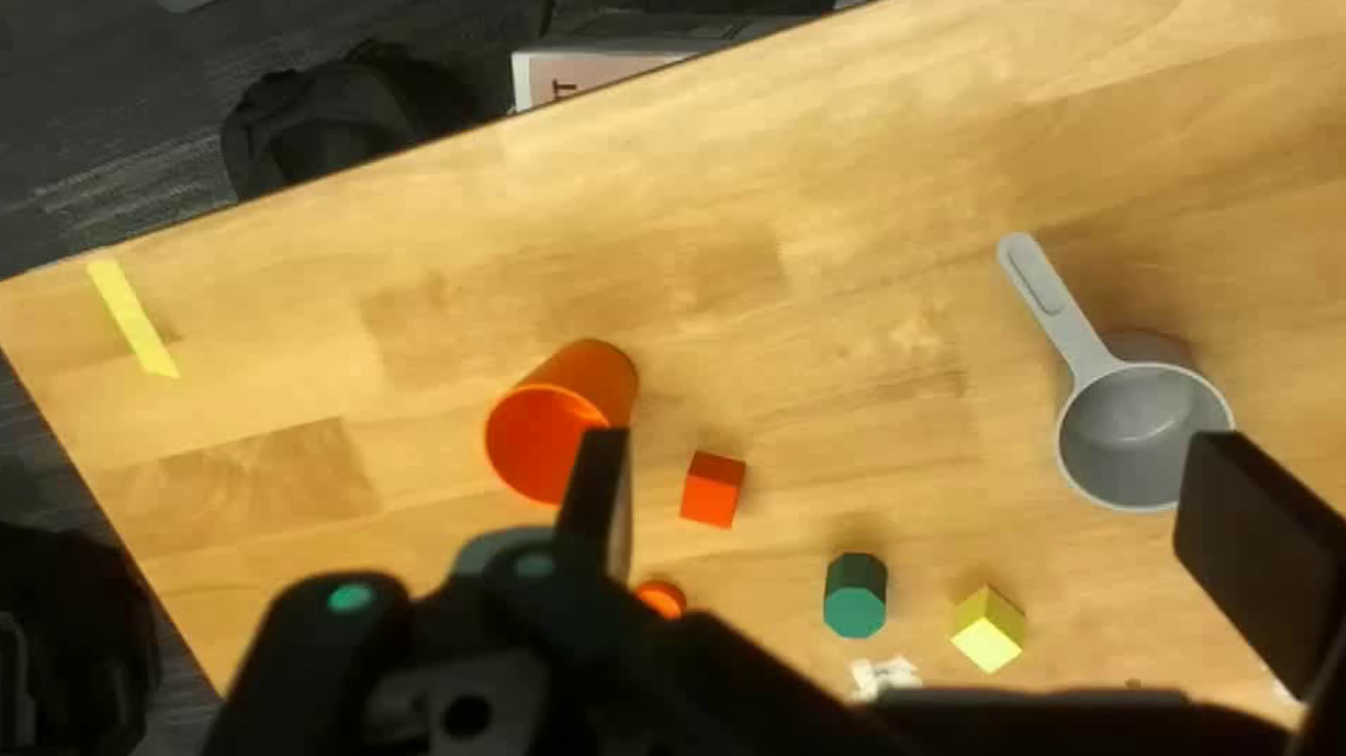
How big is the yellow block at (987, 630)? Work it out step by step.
Actual size ≈ 4.2 cm
Edge pixels: (965, 652), (1013, 605)
Apparent size = √((1013 − 965)² + (652 − 605)²) = 67 px
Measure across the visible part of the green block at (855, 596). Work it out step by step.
Actual size ≈ 5.1 cm
Edge pixels: (855, 553), (855, 638)
Apparent size = 638 − 553 = 85 px
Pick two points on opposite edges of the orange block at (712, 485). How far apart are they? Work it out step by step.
Actual size ≈ 4.2 cm
Edge pixels: (704, 522), (720, 455)
Apparent size = √((720 − 704)² + (522 − 455)²) = 69 px
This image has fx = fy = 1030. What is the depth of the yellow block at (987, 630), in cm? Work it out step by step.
Depth = focal length × actual size ÷ apparent size = 1030 × 4.2 ÷ 67 = 64.6 cm
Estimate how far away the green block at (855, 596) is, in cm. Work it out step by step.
Depth = focal length × actual size ÷ apparent size = 1030 × 5.1 ÷ 85 = 61.8 cm
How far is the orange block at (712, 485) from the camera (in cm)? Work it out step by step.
Depth = focal length × actual size ÷ apparent size = 1030 × 4.2 ÷ 69 = 62.7 cm
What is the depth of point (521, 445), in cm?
59.5
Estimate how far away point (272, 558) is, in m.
0.750
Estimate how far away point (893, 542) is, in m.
0.643
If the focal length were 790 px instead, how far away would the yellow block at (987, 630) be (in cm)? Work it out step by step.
Depth = focal length × actual size ÷ apparent size = 790 × 4.2 ÷ 67 = 49.5 cm
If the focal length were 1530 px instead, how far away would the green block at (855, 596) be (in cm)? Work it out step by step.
Depth = focal length × actual size ÷ apparent size = 1530 × 5.1 ÷ 85 = 91.8 cm
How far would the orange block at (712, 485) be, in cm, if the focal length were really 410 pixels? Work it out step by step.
Depth = focal length × actual size ÷ apparent size = 410 × 4.2 ÷ 69 = 25.0 cm
